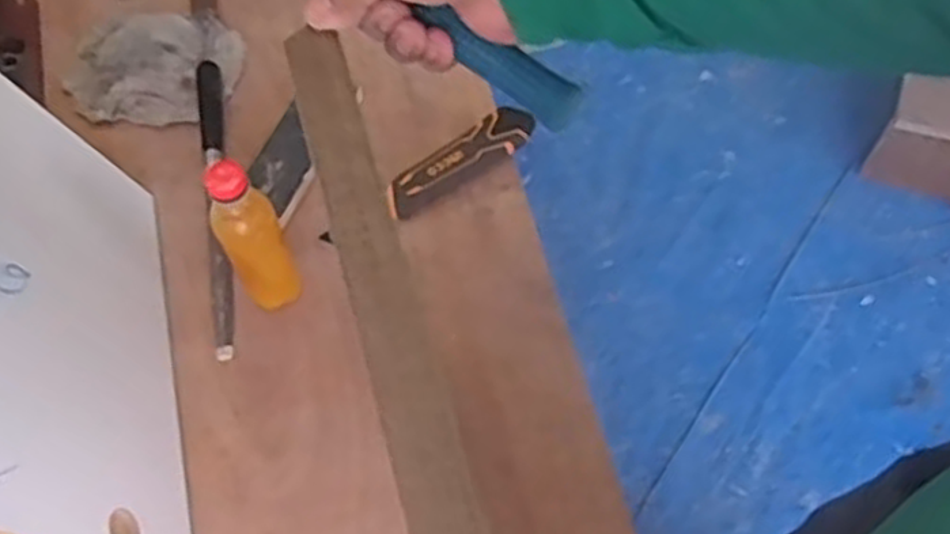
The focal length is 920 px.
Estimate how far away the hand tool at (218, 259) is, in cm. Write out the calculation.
Opposite edges: (206, 58), (229, 358)
Real span parallel to the image plane ≈ 29.2 cm
Apparent span = √((229 - 206)² + (358 - 58)²) = 301 px
Depth = focal length × real span / apparent span = 920 × 29.2 / 301 = 89.2 cm
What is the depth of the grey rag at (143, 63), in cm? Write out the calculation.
Opposite edges: (73, 65), (241, 78)
Real span parallel to the image plane ≈ 17.7 cm
Apparent span = √((241 - 73)² + (78 - 65)²) = 169 px
Depth = focal length × real span / apparent span = 920 × 17.7 / 169 = 96.4 cm
